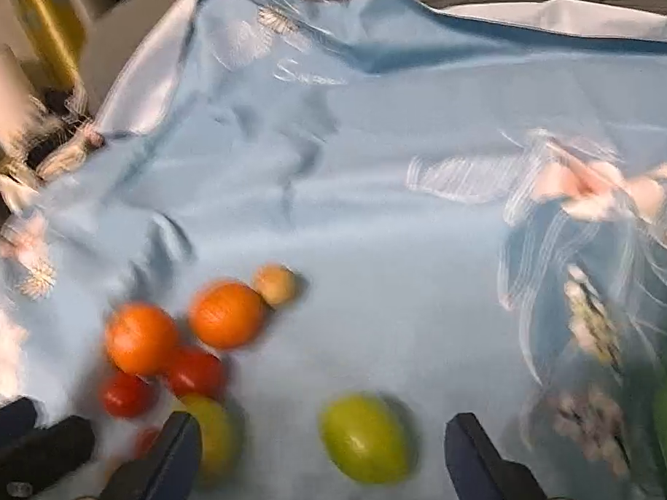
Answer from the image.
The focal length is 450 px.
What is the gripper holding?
The gripper doesn't appear to be holding anything.
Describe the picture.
A slightly blurry view past dark gripper fingers shows orange, red and green-yellow fruits or vegetables on a light blue cloth with a floral pattern.
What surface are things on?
A light blue patterned cloth
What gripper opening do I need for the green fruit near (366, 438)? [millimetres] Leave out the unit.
34
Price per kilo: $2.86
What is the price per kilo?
$2.86
